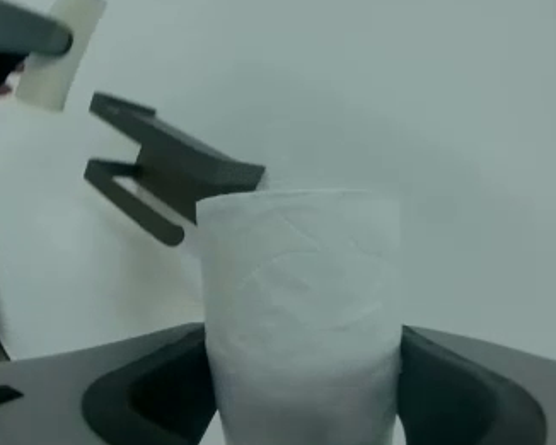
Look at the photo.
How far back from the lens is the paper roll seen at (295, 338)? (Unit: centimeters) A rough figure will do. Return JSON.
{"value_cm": 8}
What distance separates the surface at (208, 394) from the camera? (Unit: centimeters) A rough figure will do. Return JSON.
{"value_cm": 10}
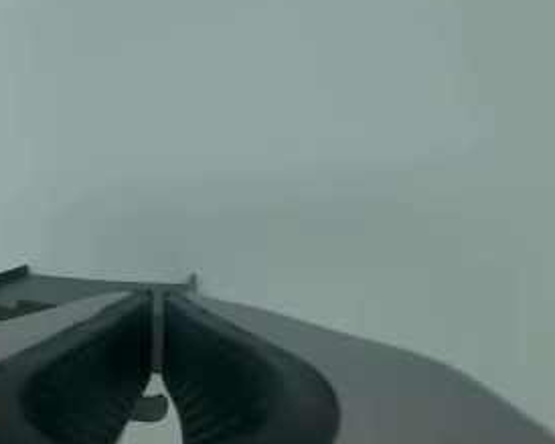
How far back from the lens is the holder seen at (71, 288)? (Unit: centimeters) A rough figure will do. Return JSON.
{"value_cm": 22}
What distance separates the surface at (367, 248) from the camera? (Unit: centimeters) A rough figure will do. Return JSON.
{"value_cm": 28}
